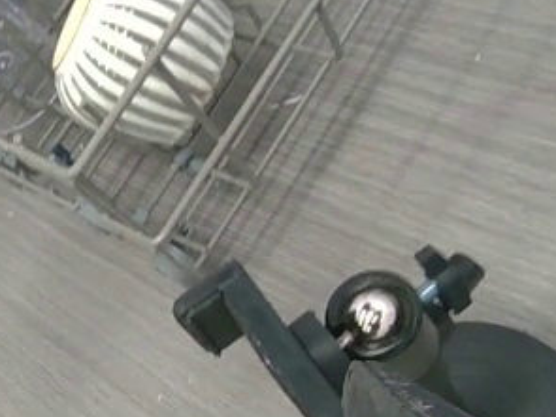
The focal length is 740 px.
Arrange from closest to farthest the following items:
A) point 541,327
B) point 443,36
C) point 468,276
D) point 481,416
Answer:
point 468,276 < point 481,416 < point 541,327 < point 443,36

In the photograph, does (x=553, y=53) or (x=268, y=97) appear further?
(x=268, y=97)

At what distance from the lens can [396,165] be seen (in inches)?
17.15

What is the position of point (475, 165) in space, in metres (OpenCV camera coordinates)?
(0.103, -0.022, 0.418)

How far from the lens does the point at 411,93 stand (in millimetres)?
454

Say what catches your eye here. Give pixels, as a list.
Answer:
- striped bowl (142,44)

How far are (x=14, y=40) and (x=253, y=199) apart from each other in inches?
7.39

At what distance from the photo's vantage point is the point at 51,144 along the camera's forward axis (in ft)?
1.711

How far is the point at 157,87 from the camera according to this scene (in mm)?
379

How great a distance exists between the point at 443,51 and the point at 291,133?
9.8 cm

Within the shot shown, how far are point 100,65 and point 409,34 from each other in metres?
0.199

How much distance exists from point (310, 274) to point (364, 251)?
0.107ft

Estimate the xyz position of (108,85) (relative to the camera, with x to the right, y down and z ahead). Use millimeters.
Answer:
(-86, -62, 373)

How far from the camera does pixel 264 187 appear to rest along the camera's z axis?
46.0 centimetres

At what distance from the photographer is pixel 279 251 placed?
435 millimetres

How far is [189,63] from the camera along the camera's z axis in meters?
0.383

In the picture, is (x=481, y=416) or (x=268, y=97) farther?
(x=268, y=97)

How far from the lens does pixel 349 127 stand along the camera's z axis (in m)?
0.458
